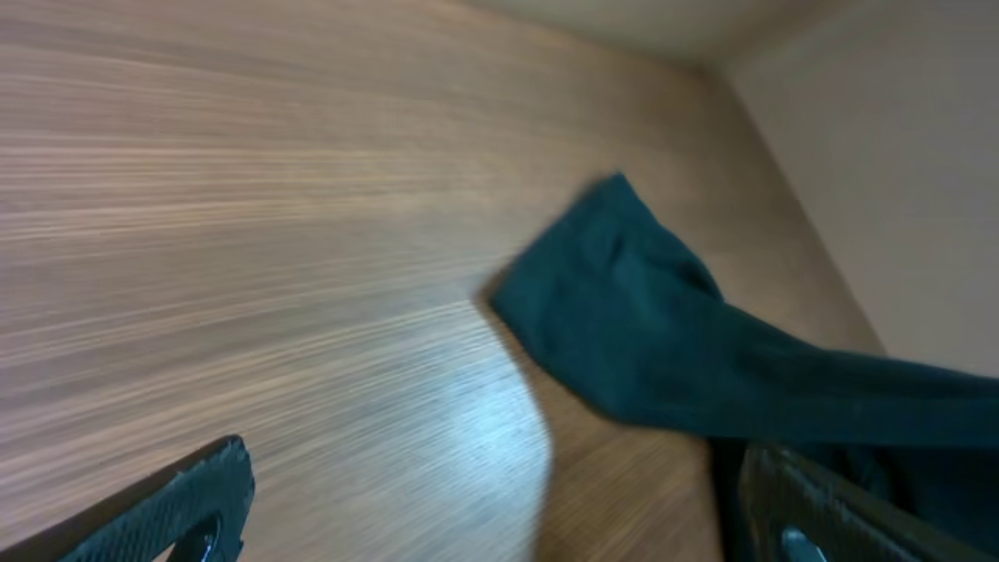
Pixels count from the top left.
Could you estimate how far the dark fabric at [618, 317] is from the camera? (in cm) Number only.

34.4

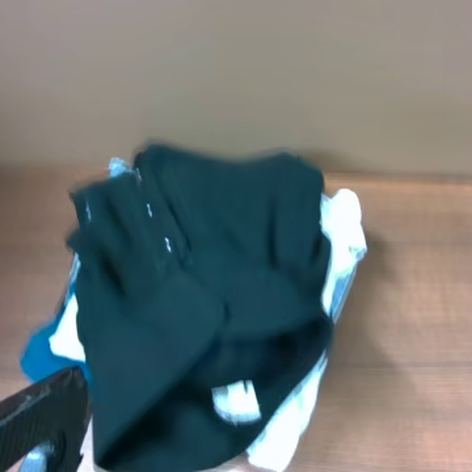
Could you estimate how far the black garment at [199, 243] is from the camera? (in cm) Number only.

31.9

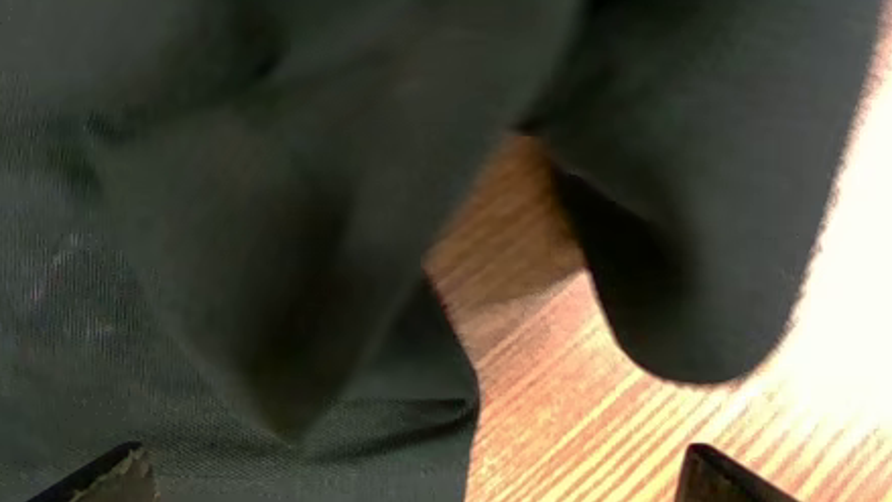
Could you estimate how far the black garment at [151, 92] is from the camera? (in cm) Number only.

14.8

